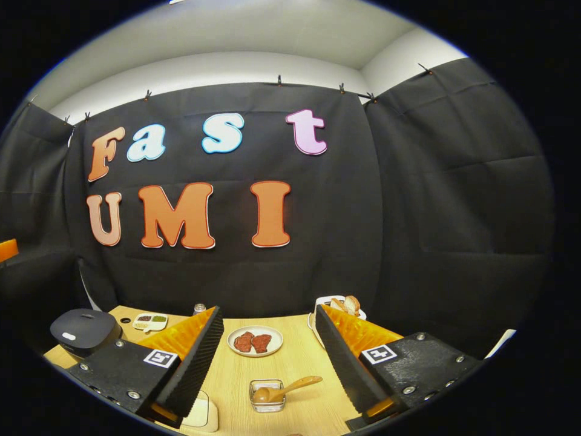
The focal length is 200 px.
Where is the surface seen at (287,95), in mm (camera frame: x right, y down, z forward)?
(9, -705, 806)

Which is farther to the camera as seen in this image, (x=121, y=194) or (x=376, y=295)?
(x=376, y=295)

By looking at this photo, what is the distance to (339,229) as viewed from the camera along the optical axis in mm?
829

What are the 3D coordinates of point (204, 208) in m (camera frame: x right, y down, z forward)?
(-0.340, -0.047, 0.720)

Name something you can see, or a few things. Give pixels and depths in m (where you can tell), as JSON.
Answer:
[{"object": "plate", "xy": [255, 341], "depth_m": 0.523}, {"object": "desk", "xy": [239, 381]}, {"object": "rice cooker", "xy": [84, 330]}, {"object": "small clear container", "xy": [267, 396]}]

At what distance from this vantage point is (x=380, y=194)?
2.906 ft

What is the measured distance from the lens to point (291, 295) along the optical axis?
0.78 m

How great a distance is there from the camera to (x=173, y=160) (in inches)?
27.35

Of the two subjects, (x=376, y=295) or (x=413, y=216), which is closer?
(x=413, y=216)

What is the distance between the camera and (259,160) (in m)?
0.77

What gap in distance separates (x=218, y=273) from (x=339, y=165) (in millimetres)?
754

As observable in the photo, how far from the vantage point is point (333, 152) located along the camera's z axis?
842mm

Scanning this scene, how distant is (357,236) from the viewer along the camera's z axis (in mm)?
844

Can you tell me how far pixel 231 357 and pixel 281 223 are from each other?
1.941ft

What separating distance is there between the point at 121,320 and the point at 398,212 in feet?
4.57

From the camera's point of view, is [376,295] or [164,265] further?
[376,295]

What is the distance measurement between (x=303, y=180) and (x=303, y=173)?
3.3cm

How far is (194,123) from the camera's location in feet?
2.32
